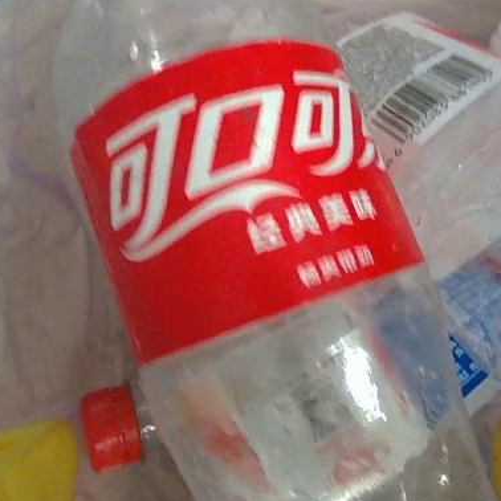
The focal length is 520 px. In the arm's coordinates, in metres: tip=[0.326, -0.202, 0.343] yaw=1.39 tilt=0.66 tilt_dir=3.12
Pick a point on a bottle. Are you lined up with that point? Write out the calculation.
Bottle: pixel (263, 257)
Where the gripper would land, going straight down: (281, 448)
Offset right in the image: about -0.001 m
Offset up in the image: about 0.031 m
Image right, in the arm's axes = (cos(yaw), sin(yaw)) = (cos(1.39), sin(1.39)) = (0.180, 0.984)
Image up, in the arm's axes = (-sin(yaw), cos(yaw)) = (-0.984, 0.180)
Move = offset right * image right + offset up * image up = -0.001 * (0.180, 0.984) + 0.031 * (-0.984, 0.180) = (-0.031, 0.005) m
Goal = tip + move = (0.326, -0.202) + (-0.031, 0.005) = (0.295, -0.197) m
Length of the move = sqrt((-0.031)^2 + 0.005^2) = 0.031 m
Lined up (within 0.02 m)? 0.031 >= 0.02, so no
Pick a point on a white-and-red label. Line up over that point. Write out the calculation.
White-and-red label: pixel (243, 202)
Where the gripper would land, going straight down: (281, 448)
Offset right in the image: about -0.004 m
Offset up in the image: about 0.041 m
Image right, in the arm's axes = (cos(yaw), sin(yaw)) = (cos(1.39), sin(1.39)) = (0.180, 0.984)
Image up, in the arm's axes = (-sin(yaw), cos(yaw)) = (-0.984, 0.180)
Move = offset right * image right + offset up * image up = -0.004 * (0.180, 0.984) + 0.041 * (-0.984, 0.180) = (-0.041, 0.003) m
Goal = tip + move = (0.326, -0.202) + (-0.041, 0.003) = (0.285, -0.199) m
Length of the move = sqrt((-0.041)^2 + 0.003^2) = 0.041 m
Lined up before moving (within 0.02 m)? 0.041 >= 0.02, so no
